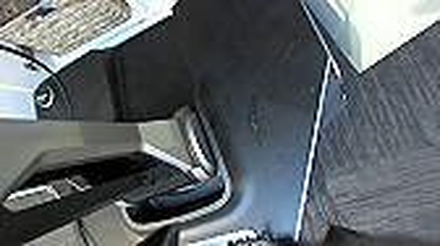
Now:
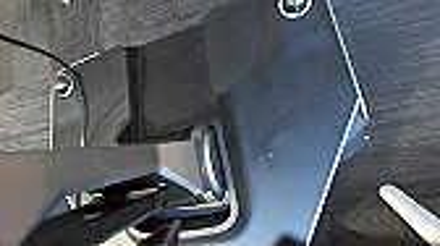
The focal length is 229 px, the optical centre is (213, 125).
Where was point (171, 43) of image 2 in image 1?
[145, 38]
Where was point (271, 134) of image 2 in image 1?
[252, 107]
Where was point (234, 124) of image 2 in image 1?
[215, 104]
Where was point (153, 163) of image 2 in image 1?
[135, 141]
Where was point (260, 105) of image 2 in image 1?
[238, 81]
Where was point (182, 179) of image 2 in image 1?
[167, 155]
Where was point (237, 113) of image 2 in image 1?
[217, 93]
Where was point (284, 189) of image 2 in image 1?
[272, 157]
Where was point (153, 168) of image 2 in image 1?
[135, 146]
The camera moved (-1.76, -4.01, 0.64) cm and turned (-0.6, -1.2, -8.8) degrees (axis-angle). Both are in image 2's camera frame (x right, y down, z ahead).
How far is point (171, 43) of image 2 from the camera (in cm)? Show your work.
Match in image 1: (145, 38)
Lens distortion: small
Without the rotation = (145, 38) rotated by (0.6, 1.2, 8.8) degrees = (164, 27)
Parallax in y = 27 − 43 = -16 px
Pixels from centre = 27 − 125 = -98 px
Depth = (focal length × move down − pixels from centre × move ahead) / parallax = (229 × (-4.01) − (-98) × 0.64) / (-16) = (-918.29 − (-62.72)) / (-16) = -855.57 / (-16) = 53.5 cm
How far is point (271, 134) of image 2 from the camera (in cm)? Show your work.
Match in image 1: (252, 107)
Lens distortion: small
Without the rotation = (252, 107) rotated by (0.6, 1.2, 8.8) degrees = (259, 111)
Parallax in y = 111 − 134 = -23 px
Pixels from centre = 111 − 125 = -14 px
Depth = (focal length × move down − pixels from centre × move ahead) / parallax = (229 × (-4.01) − (-14) × 0.64) / (-23) = (-918.29 − (-8.96)) / (-23) = -909.33 / (-23) = 39.5 cm
